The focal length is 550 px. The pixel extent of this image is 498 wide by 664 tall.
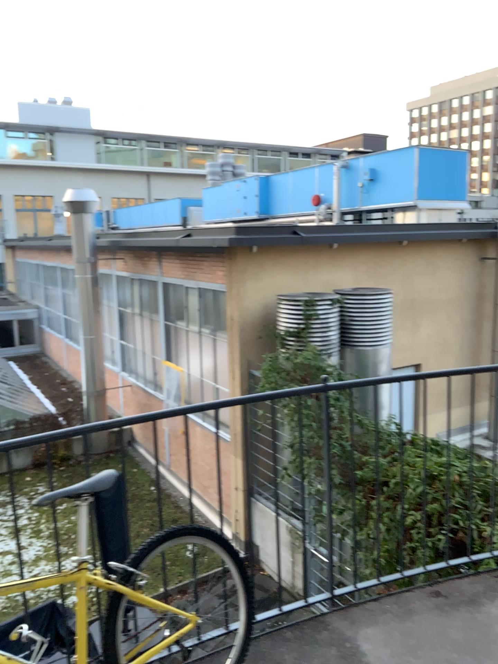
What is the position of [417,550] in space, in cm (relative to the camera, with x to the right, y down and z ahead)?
(81, 108, 265)

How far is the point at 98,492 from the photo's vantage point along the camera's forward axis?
1924 millimetres

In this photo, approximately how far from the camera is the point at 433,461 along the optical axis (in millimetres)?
2631

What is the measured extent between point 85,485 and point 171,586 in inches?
21.7

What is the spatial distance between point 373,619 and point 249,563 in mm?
611

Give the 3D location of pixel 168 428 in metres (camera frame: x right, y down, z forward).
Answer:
(-0.30, 0.39, 2.12)

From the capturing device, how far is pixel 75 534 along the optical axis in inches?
73.0

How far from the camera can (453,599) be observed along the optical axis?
8.23 feet

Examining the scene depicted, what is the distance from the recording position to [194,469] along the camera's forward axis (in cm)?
218

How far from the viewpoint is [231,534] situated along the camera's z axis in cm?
225

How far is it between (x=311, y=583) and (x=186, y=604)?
0.65 metres

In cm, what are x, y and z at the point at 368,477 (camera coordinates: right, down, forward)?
(55, 69, 252)

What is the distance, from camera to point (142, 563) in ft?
6.70

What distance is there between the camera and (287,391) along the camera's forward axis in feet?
7.49

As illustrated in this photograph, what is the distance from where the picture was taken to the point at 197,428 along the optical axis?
2.14m

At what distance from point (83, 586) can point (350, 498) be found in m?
1.23
